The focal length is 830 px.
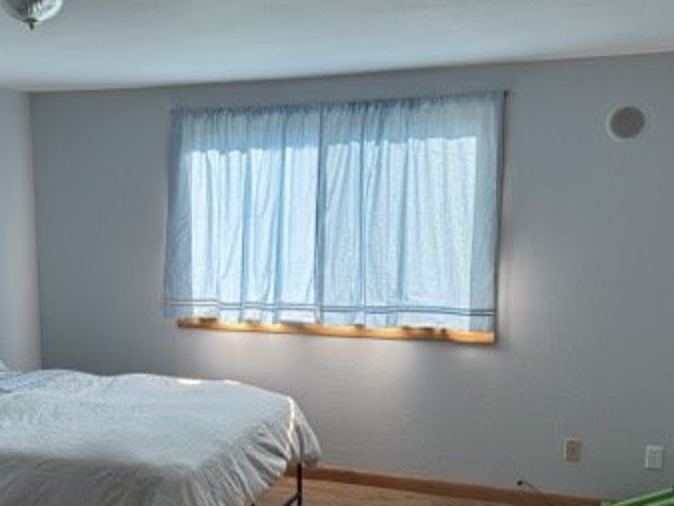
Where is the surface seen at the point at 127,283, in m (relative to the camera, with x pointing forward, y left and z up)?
(5.20, 1.35, -0.19)

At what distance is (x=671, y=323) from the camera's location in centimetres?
438

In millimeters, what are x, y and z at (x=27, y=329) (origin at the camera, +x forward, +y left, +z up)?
(5248, 2054, -498)

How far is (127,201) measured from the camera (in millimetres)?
5161

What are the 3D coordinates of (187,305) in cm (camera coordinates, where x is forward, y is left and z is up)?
(503, 93, -32)

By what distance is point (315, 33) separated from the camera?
3610 millimetres

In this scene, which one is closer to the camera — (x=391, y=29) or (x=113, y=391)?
(x=391, y=29)

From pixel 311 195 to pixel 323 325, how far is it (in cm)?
75

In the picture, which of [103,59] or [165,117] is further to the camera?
[165,117]

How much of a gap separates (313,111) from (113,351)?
2.00 m

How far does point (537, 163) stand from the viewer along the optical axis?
452 cm

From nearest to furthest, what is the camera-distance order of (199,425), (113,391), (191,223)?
(199,425)
(113,391)
(191,223)

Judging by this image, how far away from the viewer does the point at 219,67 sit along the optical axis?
14.4 ft

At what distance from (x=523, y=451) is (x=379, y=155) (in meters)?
1.79

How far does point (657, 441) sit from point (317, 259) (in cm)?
201

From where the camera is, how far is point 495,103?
4525mm

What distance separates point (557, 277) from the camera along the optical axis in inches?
178

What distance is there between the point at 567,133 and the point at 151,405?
8.28 ft

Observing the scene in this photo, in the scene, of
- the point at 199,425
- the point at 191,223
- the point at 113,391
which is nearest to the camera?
the point at 199,425

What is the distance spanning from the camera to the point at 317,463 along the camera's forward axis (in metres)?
4.38

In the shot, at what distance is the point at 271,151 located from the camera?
15.9ft

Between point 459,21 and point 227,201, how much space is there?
1.92 meters

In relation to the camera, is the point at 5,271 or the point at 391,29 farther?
the point at 5,271
